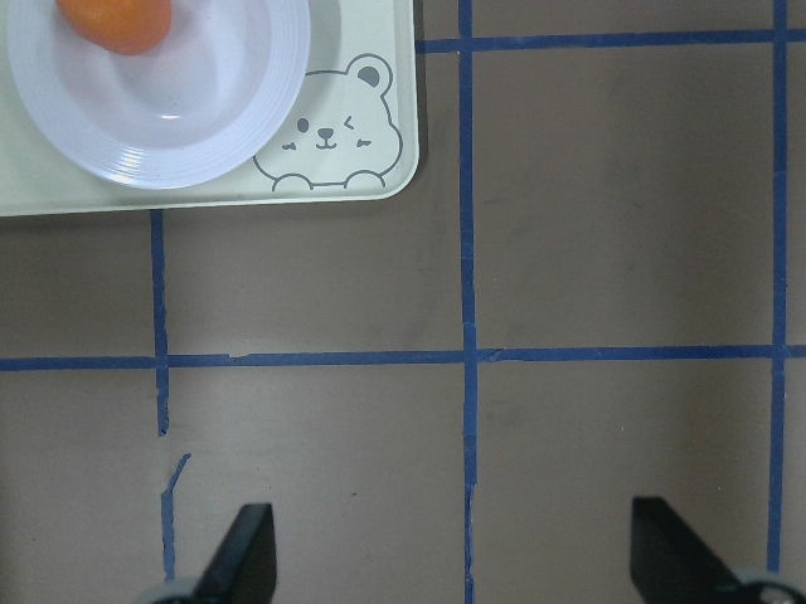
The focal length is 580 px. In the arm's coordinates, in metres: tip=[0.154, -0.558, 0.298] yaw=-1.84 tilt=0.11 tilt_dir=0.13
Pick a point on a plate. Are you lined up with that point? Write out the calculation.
Plate: pixel (241, 126)
Spot straight below the gripper: (439, 378)
Gap right in the image ≈ -0.150 m
Gap up in the image ≈ 0.198 m
Image right, in the arm's axes = (cos(yaw), sin(yaw)) = (cos(-1.84), sin(-1.84)) = (-0.266, -0.964)
Image up, in the arm's axes = (-sin(yaw), cos(yaw)) = (0.964, -0.266)
Move = gap right × image right + gap up × image up = -0.150 × (-0.266, -0.964) + 0.198 × (0.964, -0.266) = (0.231, 0.092) m
New position = tip + move = (0.154, -0.558) + (0.231, 0.092) = (0.385, -0.466) m
Length of the move = √(0.231² + 0.092²) = 0.249 m
Lined up (within 0.02 m)? 0.249 ≥ 0.02, so no
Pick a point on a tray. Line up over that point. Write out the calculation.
Tray: pixel (379, 176)
Spot straight below the gripper: (439, 378)
Gap right in the image ≈ -0.044 m
Gap up in the image ≈ 0.158 m
Image right, in the arm's axes = (cos(yaw), sin(yaw)) = (cos(-1.84), sin(-1.84)) = (-0.266, -0.964)
Image up, in the arm's axes = (-sin(yaw), cos(yaw)) = (0.964, -0.266)
Move = gap right × image right + gap up × image up = -0.044 × (-0.266, -0.964) + 0.158 × (0.964, -0.266) = (0.164, 0.000) m
New position = tip + move = (0.154, -0.558) + (0.164, 0.000) = (0.318, -0.558) m
Length of the move = √(0.164² + 0.000²) = 0.164 m
Lined up before moving (within 0.02 m)? 0.164 ≥ 0.02, so no
